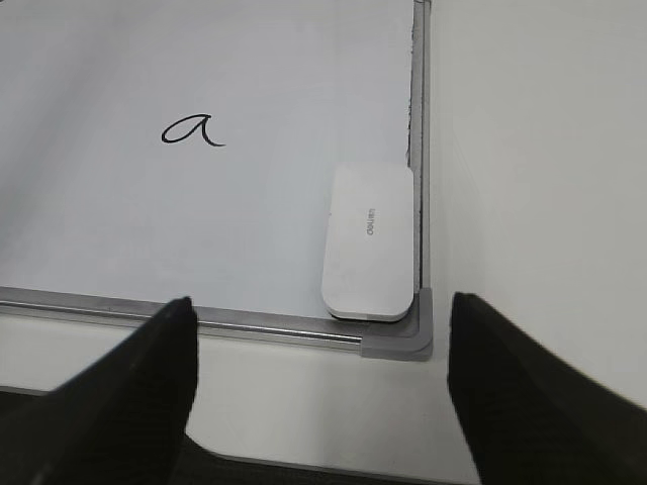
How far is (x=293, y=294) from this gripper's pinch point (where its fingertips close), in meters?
0.226

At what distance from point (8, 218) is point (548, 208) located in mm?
422

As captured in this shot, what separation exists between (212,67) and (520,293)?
35.5cm

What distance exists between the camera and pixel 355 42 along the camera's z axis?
51.1 centimetres

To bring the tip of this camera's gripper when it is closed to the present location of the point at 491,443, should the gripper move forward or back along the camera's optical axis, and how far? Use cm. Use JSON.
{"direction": "back", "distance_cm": 2.4}

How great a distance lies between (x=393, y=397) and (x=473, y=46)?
1.196ft

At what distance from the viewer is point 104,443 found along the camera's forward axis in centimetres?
7.0

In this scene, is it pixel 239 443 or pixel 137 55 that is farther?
pixel 137 55

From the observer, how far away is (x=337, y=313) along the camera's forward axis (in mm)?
310

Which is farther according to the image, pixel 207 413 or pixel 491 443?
pixel 207 413

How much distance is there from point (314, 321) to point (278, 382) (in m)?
0.044

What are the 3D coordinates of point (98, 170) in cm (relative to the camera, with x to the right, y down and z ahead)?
(-19.1, -4.5, 42.1)

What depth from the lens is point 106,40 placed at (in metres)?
0.529

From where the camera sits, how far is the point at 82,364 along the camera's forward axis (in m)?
0.328

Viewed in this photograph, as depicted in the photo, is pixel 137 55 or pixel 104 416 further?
pixel 137 55

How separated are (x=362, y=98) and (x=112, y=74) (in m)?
0.250

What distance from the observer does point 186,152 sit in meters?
0.429

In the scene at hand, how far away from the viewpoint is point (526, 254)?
363 millimetres

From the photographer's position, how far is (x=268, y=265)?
1.181ft

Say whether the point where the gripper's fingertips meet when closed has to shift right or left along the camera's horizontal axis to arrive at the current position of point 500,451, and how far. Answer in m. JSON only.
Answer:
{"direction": "right", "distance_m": 0.034}

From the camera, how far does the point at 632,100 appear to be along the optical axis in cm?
45.2

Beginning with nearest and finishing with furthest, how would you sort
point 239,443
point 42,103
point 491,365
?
point 491,365 → point 239,443 → point 42,103

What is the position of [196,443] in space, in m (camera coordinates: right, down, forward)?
(-0.077, 0.130, 0.296)

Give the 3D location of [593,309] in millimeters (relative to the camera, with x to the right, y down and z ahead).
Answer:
(180, 57, 336)

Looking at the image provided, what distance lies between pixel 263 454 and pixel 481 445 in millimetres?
221

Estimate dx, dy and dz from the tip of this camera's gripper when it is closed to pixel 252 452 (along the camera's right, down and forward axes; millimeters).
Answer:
(-42, 108, 172)

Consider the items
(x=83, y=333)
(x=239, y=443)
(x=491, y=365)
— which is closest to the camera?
(x=491, y=365)
